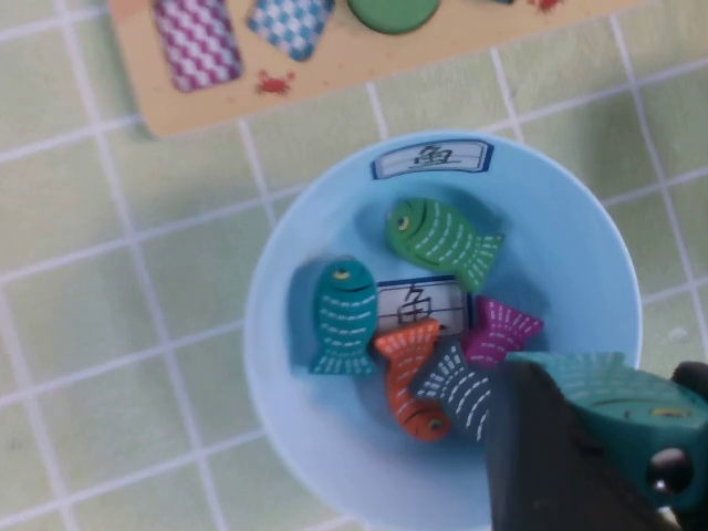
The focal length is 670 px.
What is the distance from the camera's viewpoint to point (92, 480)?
0.726ft

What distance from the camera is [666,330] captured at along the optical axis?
0.240 metres

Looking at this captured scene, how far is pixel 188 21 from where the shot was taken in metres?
0.227

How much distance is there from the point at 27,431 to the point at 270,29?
15.6cm

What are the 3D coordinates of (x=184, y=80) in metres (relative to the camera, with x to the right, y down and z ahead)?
(-0.055, -0.065, 0.227)

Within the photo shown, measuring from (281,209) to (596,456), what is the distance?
0.164 meters

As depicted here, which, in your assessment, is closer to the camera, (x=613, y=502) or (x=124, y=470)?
(x=613, y=502)

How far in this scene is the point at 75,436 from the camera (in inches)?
8.71

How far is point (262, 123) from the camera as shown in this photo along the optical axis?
23.0cm

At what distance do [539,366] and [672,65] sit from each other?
0.594ft

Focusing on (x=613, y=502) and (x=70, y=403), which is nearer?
(x=613, y=502)

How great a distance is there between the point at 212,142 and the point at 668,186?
6.39 inches

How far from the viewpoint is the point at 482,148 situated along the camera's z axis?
19.5 centimetres

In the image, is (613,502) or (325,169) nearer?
(613,502)

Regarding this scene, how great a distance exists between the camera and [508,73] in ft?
0.785

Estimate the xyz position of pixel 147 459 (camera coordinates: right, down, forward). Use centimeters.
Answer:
(-6.6, 6.1, 22.3)

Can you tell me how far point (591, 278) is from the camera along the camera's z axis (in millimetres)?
207

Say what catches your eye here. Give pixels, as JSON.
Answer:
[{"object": "light blue bowl", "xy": [278, 278]}]
